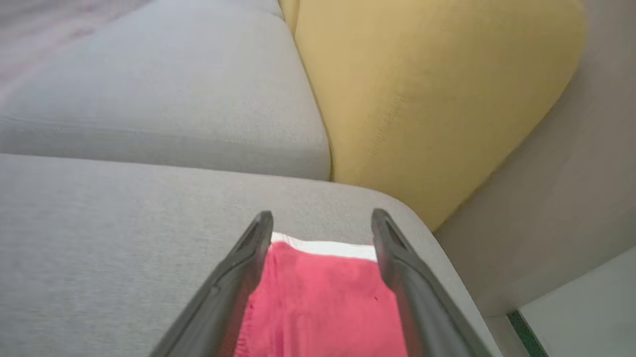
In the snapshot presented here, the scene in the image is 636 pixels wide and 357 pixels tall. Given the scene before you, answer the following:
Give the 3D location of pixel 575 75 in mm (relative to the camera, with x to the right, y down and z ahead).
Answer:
(434, -208, 388)

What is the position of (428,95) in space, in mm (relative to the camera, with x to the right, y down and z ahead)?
(158, -148, 351)

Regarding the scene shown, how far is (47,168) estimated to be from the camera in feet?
0.806

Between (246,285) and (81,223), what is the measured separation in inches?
8.58

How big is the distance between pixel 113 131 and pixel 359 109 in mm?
402

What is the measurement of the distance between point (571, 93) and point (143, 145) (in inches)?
27.98

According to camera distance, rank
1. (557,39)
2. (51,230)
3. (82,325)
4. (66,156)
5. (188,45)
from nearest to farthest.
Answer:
1. (82,325)
2. (51,230)
3. (557,39)
4. (66,156)
5. (188,45)

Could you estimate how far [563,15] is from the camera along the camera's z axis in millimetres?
305

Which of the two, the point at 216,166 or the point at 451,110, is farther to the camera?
the point at 216,166

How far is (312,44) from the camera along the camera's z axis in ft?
2.662

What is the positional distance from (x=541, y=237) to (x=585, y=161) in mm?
145

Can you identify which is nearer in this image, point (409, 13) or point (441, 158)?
point (409, 13)

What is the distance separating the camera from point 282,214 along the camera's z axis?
0.276 metres

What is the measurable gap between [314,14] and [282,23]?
1.074 ft

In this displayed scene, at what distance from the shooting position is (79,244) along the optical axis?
189 mm

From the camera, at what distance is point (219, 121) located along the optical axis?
0.419m

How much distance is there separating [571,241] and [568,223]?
0.031 meters

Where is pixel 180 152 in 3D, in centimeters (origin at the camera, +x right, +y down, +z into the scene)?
(-22.4, -7.4, 39.3)

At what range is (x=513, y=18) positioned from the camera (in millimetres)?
294

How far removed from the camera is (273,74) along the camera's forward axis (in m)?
0.604

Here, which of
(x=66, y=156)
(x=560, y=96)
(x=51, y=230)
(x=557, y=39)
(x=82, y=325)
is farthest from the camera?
(x=560, y=96)

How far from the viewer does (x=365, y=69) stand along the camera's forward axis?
0.440m

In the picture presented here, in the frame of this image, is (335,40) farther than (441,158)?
Yes
